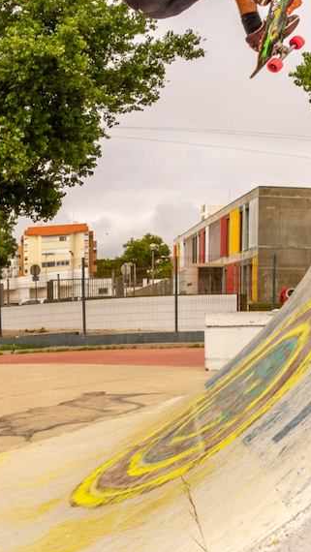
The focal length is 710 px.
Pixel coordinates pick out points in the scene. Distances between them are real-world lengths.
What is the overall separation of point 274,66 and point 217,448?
8.81ft

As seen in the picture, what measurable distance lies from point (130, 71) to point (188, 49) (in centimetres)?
270

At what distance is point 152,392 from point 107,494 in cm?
545

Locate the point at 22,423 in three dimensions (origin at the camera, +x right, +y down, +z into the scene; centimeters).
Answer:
(-136, 152, 717)

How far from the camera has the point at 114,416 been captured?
7155 millimetres

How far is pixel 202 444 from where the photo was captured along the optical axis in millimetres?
3163

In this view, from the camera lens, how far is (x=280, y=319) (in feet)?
14.2

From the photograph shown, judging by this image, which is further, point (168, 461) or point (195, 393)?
point (195, 393)

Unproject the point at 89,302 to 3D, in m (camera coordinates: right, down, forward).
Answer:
(-2.16, 0.91, 23.31)

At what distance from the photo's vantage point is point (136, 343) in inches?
811

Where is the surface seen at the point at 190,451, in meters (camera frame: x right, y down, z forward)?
(0.16, 0.81, 3.21)

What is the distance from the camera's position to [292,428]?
243 cm

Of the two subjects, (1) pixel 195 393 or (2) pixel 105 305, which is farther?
(2) pixel 105 305

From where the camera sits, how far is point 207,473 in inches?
105

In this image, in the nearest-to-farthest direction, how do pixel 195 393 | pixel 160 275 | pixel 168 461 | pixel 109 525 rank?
1. pixel 109 525
2. pixel 168 461
3. pixel 195 393
4. pixel 160 275

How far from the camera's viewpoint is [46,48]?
21.9m

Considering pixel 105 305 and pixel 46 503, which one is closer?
pixel 46 503

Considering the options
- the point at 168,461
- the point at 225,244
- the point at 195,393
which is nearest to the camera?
the point at 168,461

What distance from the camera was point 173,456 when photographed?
3312 mm

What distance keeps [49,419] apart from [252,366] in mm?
3795

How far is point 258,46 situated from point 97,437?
3.11 metres

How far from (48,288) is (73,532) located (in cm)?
2667

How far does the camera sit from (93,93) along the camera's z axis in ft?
77.6
